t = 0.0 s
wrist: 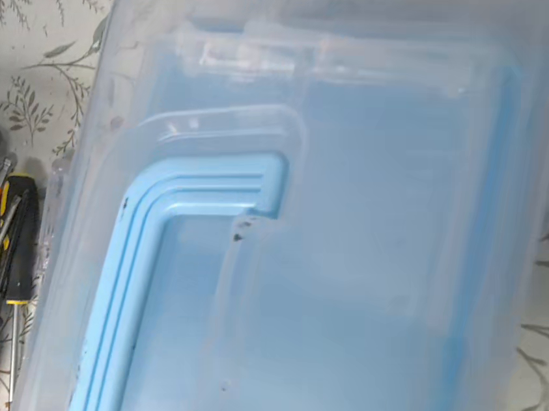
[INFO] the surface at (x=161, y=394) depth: 12.7 cm
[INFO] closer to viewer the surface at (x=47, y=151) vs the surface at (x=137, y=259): the surface at (x=137, y=259)
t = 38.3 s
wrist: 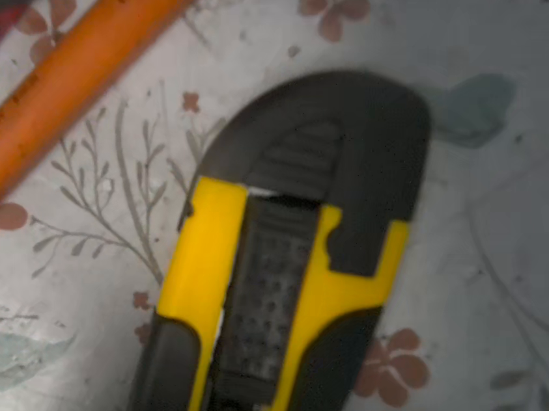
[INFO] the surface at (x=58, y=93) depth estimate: 7.5 cm
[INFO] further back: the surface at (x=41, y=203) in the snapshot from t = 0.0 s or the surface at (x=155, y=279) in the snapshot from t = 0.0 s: the surface at (x=41, y=203) in the snapshot from t = 0.0 s
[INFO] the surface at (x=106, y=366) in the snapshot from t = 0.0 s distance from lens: 13.0 cm
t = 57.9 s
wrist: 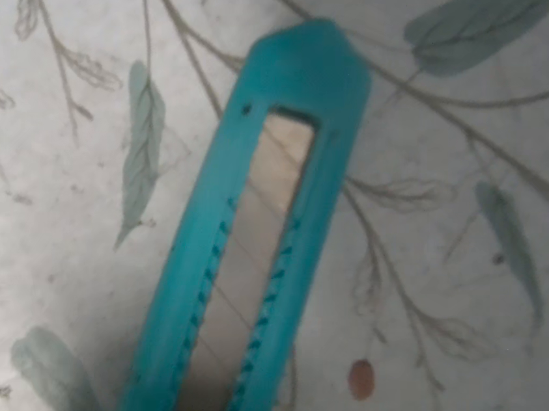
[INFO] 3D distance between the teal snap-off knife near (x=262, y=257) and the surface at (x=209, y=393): 3.0 cm
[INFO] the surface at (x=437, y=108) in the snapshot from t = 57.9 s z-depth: 10.1 cm
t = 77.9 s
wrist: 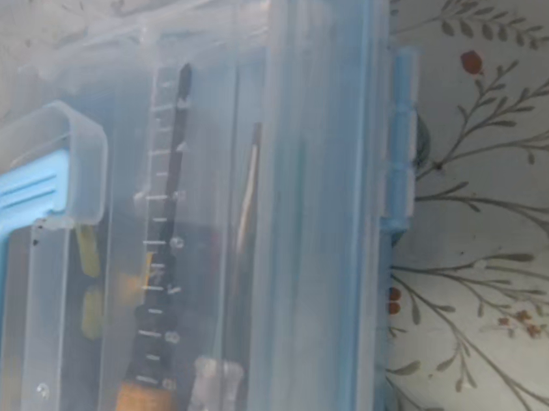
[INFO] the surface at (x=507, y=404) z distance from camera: 18.0 cm
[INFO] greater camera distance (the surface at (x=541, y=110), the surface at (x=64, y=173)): the surface at (x=541, y=110)
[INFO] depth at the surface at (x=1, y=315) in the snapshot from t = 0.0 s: 26.3 cm
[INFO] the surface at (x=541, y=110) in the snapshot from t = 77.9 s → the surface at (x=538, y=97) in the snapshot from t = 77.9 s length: 0.5 cm
